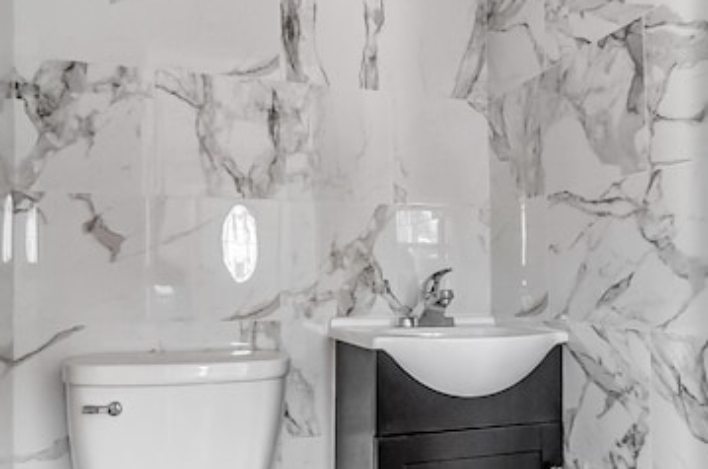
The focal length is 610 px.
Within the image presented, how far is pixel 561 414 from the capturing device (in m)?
1.36

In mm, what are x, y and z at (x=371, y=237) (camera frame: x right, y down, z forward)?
(47, 12, 1604)

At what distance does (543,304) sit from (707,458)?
541 mm

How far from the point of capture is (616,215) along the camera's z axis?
1230 millimetres

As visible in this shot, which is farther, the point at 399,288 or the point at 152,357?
the point at 399,288

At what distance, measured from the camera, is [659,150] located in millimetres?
1132

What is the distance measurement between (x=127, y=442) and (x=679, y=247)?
1.10 metres

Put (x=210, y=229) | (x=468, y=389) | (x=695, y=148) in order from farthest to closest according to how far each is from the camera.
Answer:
(x=210, y=229) > (x=468, y=389) > (x=695, y=148)

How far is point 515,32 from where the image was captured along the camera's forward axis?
1628mm

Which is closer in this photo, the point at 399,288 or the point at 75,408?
the point at 75,408

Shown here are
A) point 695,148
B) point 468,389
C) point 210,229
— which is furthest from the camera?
point 210,229

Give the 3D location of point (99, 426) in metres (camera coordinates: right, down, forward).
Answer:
(-0.50, 0.38, 1.18)

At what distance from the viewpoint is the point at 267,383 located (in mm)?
1270

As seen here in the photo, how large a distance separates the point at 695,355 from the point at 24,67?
1486 millimetres

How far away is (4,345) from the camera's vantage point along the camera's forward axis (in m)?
1.29

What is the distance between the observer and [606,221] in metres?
1.26

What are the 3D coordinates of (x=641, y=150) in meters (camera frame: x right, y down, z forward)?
(0.54, -0.15, 1.17)

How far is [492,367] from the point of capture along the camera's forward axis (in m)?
1.23

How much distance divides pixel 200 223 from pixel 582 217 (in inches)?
34.5

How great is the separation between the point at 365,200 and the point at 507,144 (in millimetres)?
403

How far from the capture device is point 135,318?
1.41 meters

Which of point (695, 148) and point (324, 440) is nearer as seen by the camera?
point (695, 148)

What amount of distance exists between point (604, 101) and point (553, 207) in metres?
0.27
